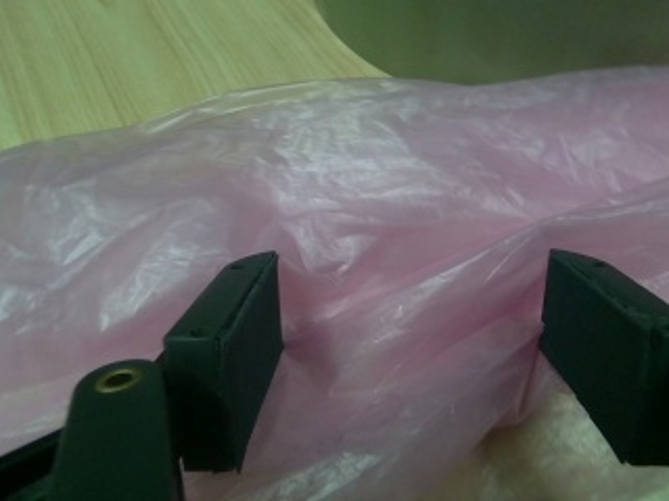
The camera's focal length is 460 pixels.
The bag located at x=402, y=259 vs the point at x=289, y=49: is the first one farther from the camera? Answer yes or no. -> No
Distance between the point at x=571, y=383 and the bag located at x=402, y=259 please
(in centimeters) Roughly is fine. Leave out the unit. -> 4
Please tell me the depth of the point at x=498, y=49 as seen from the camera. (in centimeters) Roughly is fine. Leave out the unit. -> 13
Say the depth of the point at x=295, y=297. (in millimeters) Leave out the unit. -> 99
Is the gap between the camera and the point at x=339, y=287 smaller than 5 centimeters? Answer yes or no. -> No
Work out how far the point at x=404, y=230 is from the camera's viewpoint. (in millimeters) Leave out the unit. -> 102
